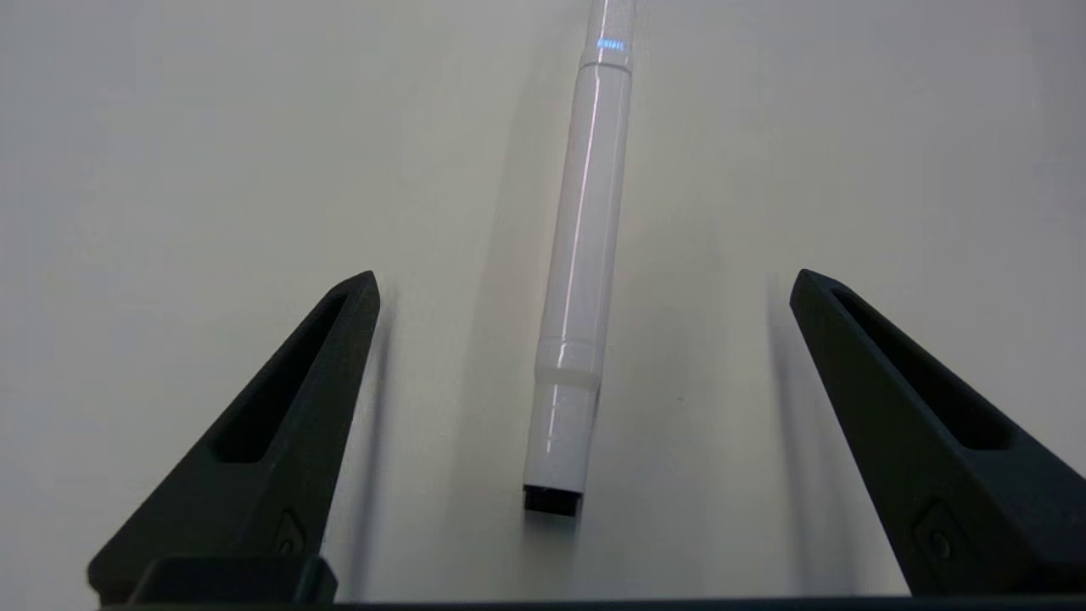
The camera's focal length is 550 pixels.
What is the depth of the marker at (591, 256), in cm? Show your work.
Physical span ≈ 1.6 cm
Edges: (552, 253), (614, 259)
Apparent span = sqrt((614 - 552)^2 + (259 - 253)^2) = 62 px
Distance from the camera = focal length * physical span / apparent span = 550 * 1.6 / 62 = 14.2 cm
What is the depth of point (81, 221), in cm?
14.8
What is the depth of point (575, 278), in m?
0.139
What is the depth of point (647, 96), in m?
0.170
